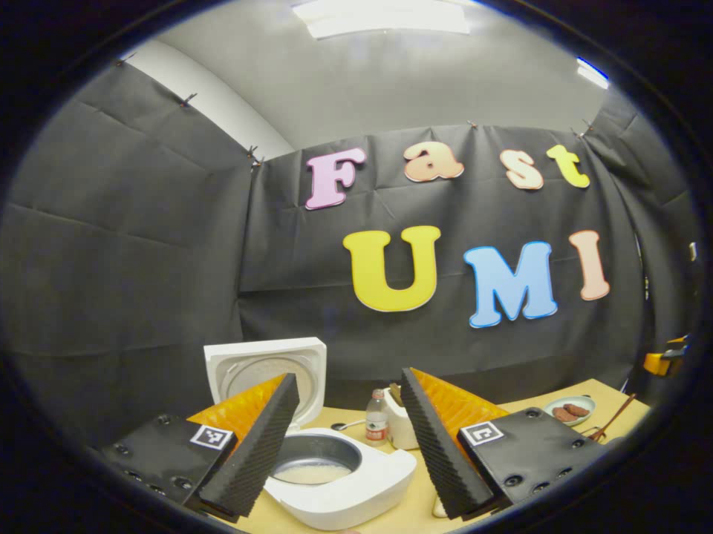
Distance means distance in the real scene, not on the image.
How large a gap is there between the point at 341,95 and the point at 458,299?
8.232ft

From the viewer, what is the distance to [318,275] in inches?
36.76

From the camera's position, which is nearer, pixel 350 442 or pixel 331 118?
pixel 350 442

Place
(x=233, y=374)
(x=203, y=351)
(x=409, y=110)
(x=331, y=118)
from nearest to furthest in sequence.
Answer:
(x=233, y=374) < (x=203, y=351) < (x=409, y=110) < (x=331, y=118)

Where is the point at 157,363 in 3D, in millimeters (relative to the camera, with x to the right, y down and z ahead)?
(-659, 364, 518)

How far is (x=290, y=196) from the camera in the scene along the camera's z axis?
1.10 meters

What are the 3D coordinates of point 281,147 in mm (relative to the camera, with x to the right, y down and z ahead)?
(-959, -1757, 2601)

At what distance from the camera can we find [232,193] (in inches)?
41.57

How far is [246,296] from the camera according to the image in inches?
39.33

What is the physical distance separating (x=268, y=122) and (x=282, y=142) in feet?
1.31

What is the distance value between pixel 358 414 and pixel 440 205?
99.8 centimetres

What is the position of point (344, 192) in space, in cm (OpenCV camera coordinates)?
(-5.3, -38.0, 101.5)

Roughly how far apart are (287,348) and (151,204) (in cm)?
74.7

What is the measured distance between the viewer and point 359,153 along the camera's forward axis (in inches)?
40.92

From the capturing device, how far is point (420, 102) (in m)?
1.85

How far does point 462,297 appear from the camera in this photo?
0.77m

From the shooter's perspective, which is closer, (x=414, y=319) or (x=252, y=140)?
(x=414, y=319)

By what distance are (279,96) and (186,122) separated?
72.67 inches

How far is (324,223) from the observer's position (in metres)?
0.99

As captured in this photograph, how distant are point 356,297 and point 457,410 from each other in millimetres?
791

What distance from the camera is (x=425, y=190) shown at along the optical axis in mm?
892

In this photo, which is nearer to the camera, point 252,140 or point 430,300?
point 430,300

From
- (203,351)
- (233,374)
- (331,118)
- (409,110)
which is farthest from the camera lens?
(331,118)
